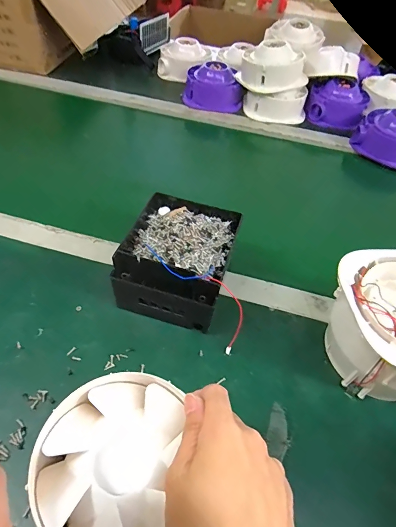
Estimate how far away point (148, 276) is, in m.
0.385
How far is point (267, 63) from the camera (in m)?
0.694
